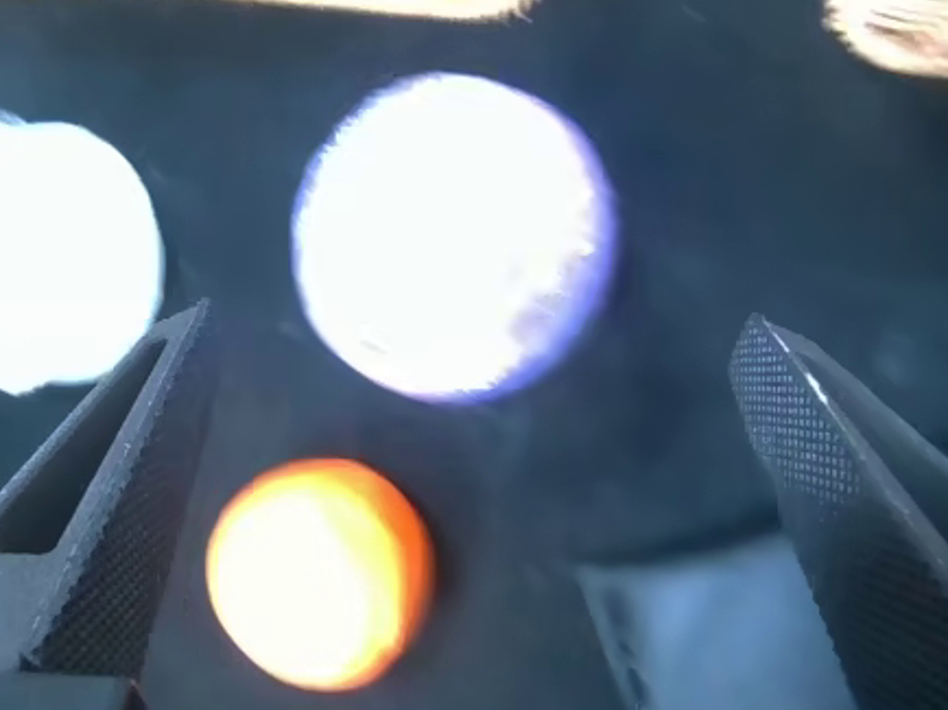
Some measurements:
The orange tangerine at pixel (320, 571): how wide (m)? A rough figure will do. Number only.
0.08
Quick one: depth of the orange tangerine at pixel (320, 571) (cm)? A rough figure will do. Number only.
23
